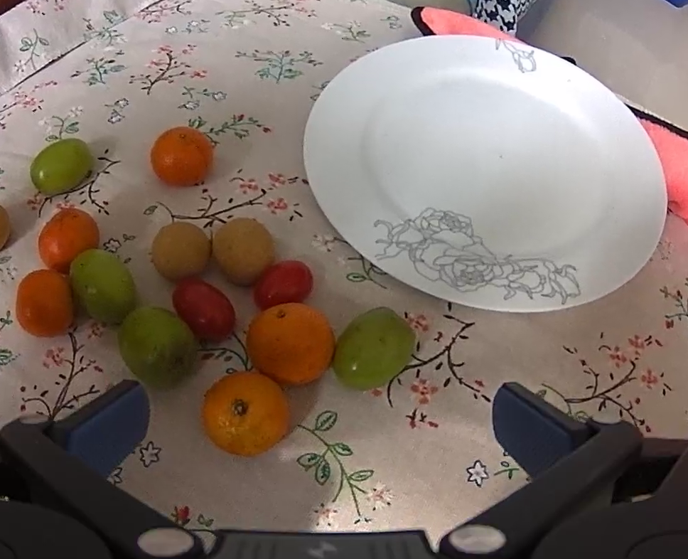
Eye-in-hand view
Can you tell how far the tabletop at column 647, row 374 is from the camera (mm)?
About 226 millimeters.
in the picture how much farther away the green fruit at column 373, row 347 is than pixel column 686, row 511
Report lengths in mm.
About 141 millimeters.
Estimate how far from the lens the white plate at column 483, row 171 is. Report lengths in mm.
About 277 millimeters.
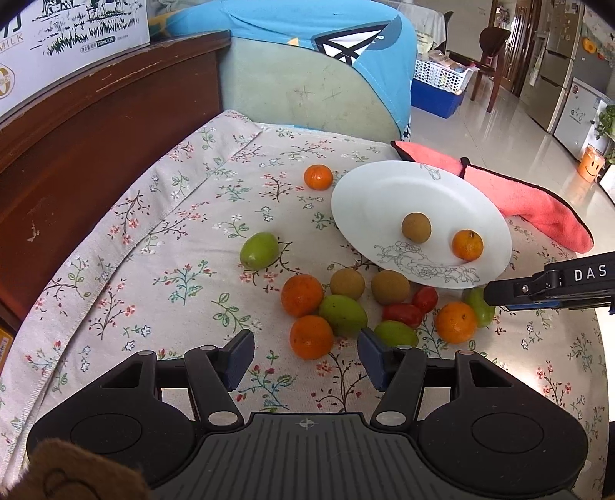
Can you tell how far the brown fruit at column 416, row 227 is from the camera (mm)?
About 252 millimeters.
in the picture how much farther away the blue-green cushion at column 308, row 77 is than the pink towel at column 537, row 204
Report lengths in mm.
About 91 millimeters.
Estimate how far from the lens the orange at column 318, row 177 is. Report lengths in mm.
About 310 millimeters.
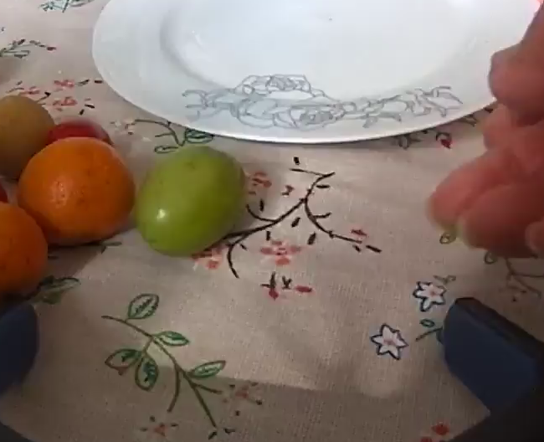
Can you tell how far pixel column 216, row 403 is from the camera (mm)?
About 141 millimeters.
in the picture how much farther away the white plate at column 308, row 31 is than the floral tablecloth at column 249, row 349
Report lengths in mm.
About 118 millimeters.
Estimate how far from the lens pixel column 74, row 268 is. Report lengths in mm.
About 168 millimeters.
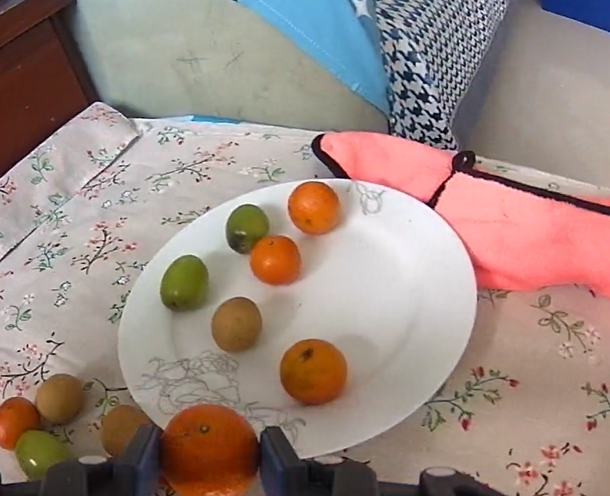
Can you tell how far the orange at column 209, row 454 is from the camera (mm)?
About 118 millimeters.
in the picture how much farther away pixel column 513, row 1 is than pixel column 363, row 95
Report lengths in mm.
About 774 millimeters.
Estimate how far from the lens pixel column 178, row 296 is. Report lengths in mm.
About 290 millimeters.
